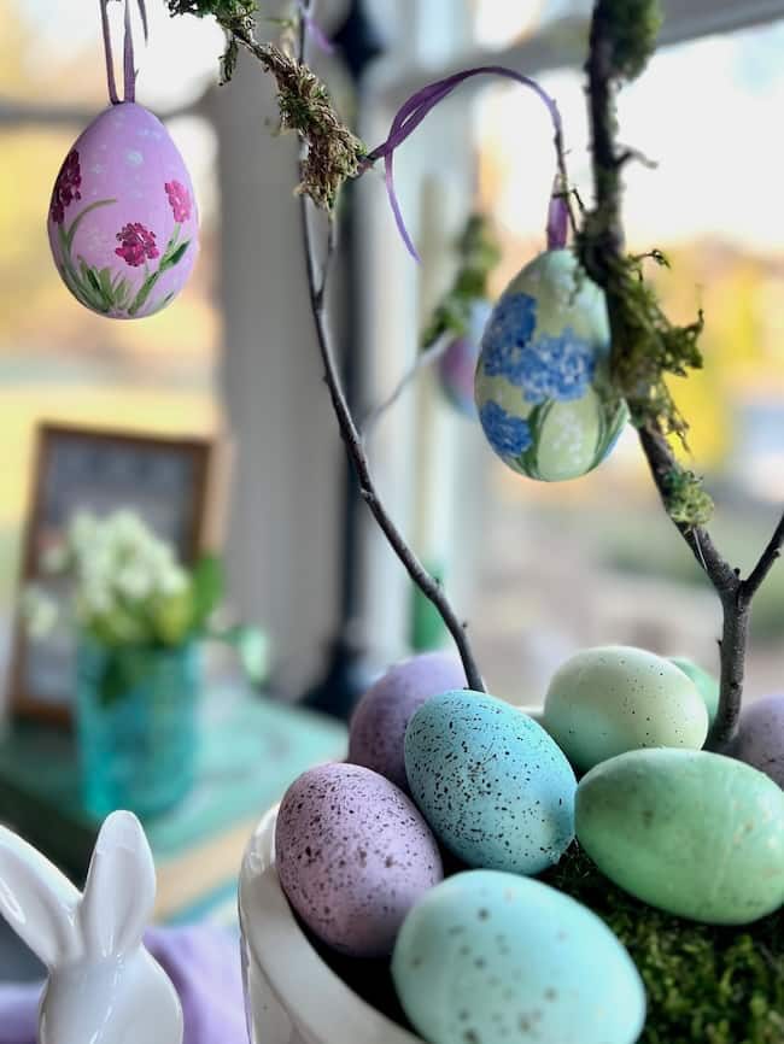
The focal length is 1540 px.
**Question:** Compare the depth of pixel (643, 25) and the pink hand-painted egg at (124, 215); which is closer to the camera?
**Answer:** Pixel (643, 25).

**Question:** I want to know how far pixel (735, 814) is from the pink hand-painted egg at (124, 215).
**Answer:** Approximately 23.1 centimeters.

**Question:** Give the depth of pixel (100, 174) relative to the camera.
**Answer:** Approximately 43.5 centimeters.

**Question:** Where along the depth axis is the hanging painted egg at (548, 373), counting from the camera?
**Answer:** Approximately 39.4 centimeters.

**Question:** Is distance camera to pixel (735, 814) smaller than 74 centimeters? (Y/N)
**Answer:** Y.

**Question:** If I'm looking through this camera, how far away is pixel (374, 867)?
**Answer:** Approximately 40.2 centimeters.

